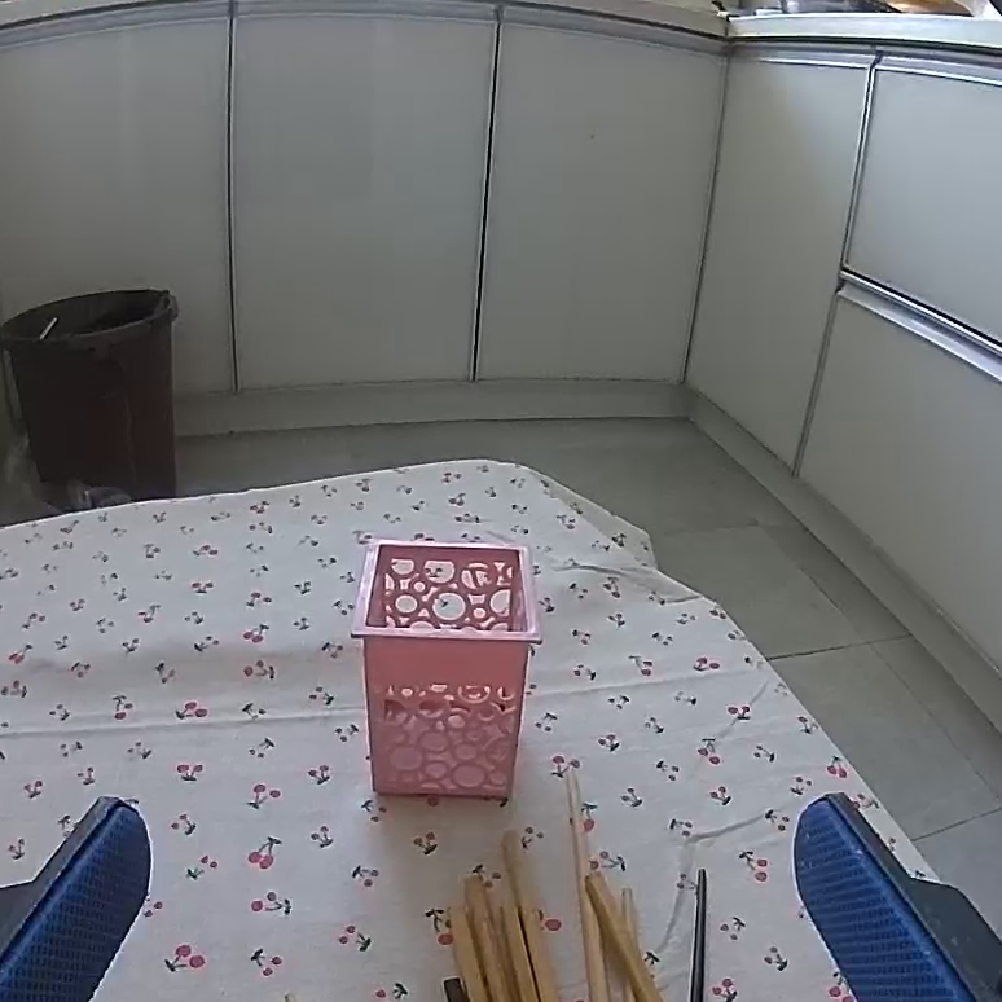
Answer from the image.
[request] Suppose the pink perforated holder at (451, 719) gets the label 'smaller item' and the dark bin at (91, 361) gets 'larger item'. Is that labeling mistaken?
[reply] no
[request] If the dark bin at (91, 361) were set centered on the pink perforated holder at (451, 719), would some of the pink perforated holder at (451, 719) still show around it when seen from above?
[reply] no
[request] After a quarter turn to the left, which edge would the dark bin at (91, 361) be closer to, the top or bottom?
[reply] bottom
